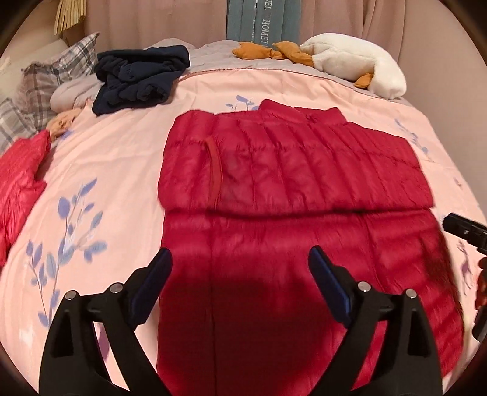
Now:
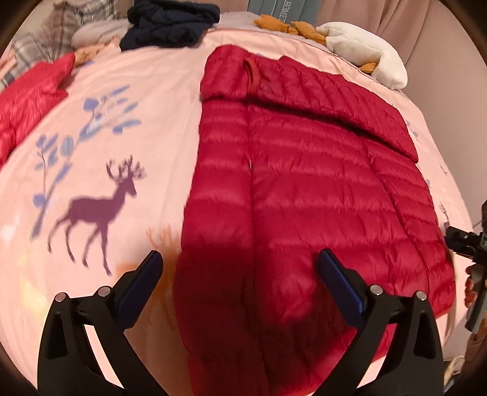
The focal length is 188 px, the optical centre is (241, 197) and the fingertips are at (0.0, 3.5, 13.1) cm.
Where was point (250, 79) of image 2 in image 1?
[211, 178]
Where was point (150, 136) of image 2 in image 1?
[117, 267]
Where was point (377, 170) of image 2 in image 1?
[381, 267]
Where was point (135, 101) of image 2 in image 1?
[100, 209]
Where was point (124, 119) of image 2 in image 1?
[92, 239]
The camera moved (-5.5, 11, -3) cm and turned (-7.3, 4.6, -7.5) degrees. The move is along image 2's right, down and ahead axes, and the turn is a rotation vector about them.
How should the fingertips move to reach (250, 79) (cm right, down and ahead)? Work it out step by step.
In image 1: (211, 178)
Lens distortion: too large to triangulate
Estimated depth ≈ 22.2 cm
Right of the camera ≈ 1.3 cm
Down from the camera ≈ -16.4 cm
Offset = (right, down, depth) − fingertips = (1.3, -16.4, 22.2) − (0.0, 3.5, 13.1) = (1.3, -19.9, 9.1) cm
Would closing now pinch that exact spot? no
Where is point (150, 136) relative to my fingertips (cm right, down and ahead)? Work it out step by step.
In image 1: (117, 267)
Lens distortion: too large to triangulate
Estimated depth ≈ 18.9 cm
Right of the camera ≈ -10.4 cm
Down from the camera ≈ -7.0 cm
Offset = (right, down, depth) − fingertips = (-10.4, -7.0, 18.9) − (0.0, 3.5, 13.1) = (-10.4, -10.5, 5.8) cm
Would closing now pinch that exact spot? no
